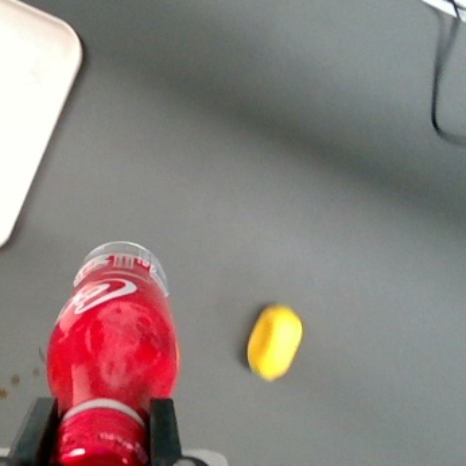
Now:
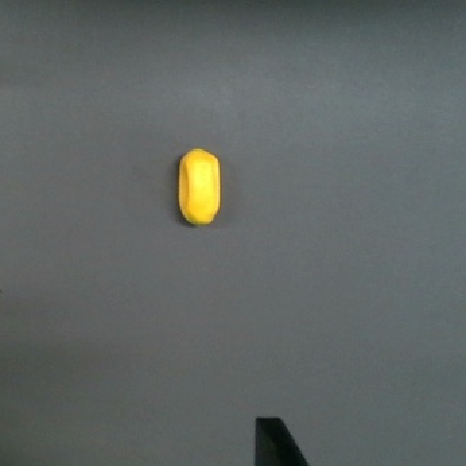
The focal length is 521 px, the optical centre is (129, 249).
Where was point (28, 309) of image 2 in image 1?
hidden
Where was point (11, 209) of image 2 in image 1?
hidden
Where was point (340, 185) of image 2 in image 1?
[397, 383]
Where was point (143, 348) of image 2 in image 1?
hidden
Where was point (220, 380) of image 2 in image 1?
out of view
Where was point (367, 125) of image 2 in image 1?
[443, 341]
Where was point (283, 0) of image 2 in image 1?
[415, 203]
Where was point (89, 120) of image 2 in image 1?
[196, 240]
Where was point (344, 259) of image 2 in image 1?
[373, 449]
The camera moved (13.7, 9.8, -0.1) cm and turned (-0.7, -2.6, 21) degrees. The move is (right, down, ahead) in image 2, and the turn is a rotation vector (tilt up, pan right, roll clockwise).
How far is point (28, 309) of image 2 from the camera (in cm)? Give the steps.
Match in image 1: hidden, so can't triangulate
Estimated depth ~ 63.1 cm
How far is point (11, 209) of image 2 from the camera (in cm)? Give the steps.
Match in image 1: hidden, so can't triangulate
Estimated depth ~ 60.8 cm
